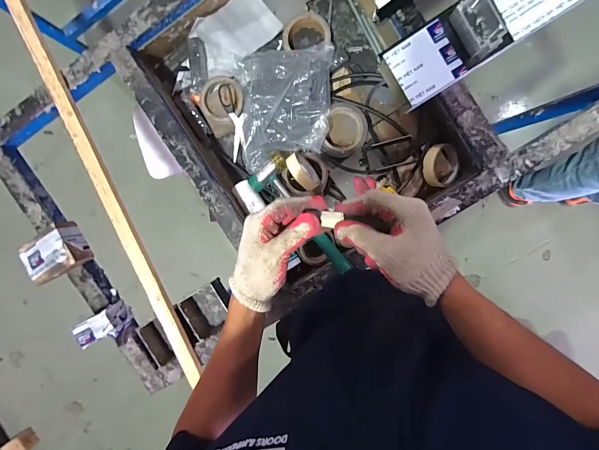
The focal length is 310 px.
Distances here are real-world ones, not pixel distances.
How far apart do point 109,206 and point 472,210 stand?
135.3cm

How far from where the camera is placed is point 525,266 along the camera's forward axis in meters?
1.416

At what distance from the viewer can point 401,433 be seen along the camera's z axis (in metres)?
0.212

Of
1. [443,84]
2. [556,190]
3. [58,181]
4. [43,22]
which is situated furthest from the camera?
[58,181]

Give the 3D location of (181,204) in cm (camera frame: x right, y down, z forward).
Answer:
(-53.5, -9.4, 141.3)

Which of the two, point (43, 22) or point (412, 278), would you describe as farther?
point (43, 22)

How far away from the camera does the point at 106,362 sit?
5.504 ft

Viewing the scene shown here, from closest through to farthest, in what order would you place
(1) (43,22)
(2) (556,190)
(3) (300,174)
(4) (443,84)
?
(4) (443,84) → (3) (300,174) → (2) (556,190) → (1) (43,22)

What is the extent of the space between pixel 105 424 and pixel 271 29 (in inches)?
79.93

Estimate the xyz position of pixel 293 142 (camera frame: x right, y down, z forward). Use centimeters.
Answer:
(-1.3, -16.9, 64.4)

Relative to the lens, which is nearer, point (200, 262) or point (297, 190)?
point (297, 190)

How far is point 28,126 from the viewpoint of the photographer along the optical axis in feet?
2.080

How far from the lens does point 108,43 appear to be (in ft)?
2.015

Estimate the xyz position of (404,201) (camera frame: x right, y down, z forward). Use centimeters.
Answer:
(11.1, -2.5, 33.0)

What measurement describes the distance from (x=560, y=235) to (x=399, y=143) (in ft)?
3.743

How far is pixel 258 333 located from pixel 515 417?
282 millimetres

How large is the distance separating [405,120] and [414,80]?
0.462 feet

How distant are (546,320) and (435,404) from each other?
1571mm

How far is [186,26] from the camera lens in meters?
0.647

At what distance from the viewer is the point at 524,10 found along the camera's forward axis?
49.9 centimetres

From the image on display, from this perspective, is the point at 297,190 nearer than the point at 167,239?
Yes

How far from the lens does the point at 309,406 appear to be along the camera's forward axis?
0.852 ft

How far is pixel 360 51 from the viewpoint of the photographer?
67.2 centimetres
